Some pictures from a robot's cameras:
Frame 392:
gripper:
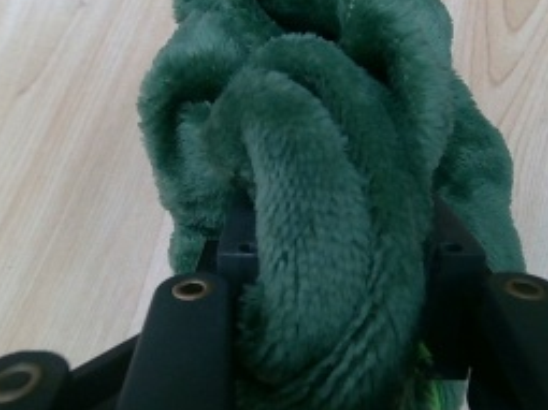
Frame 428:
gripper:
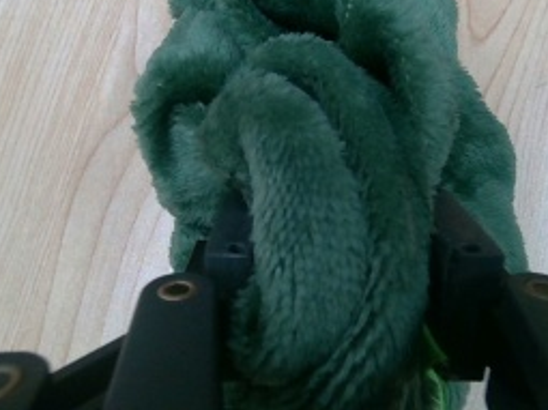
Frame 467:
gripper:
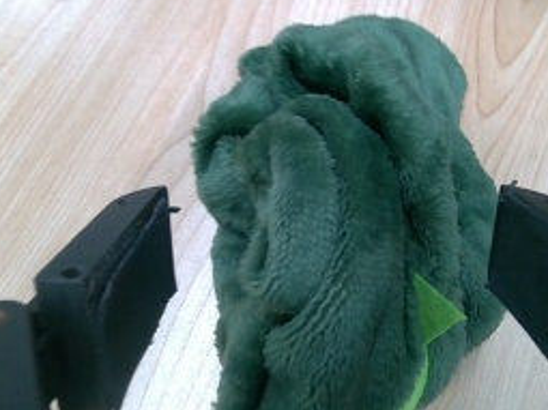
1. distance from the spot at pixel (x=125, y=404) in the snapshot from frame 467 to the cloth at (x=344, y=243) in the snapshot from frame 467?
The Euclidean distance from the spot at pixel (x=125, y=404) in the snapshot from frame 467 to the cloth at (x=344, y=243) in the snapshot from frame 467 measures 0.126m.
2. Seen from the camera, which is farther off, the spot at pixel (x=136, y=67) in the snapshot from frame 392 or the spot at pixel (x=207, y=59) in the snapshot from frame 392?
Of the spot at pixel (x=136, y=67) in the snapshot from frame 392 and the spot at pixel (x=207, y=59) in the snapshot from frame 392, the one with the larger depth is the spot at pixel (x=136, y=67) in the snapshot from frame 392.
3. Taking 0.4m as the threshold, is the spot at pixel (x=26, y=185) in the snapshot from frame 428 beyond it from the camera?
No.
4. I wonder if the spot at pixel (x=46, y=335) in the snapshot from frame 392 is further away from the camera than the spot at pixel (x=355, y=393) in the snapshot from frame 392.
Yes.
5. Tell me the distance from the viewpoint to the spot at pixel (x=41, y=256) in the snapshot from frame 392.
The range from the camera to the spot at pixel (x=41, y=256) in the snapshot from frame 392 is 0.229m.
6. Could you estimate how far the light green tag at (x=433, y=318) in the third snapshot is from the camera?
The light green tag at (x=433, y=318) in the third snapshot lies at roughly 0.113m from the camera.
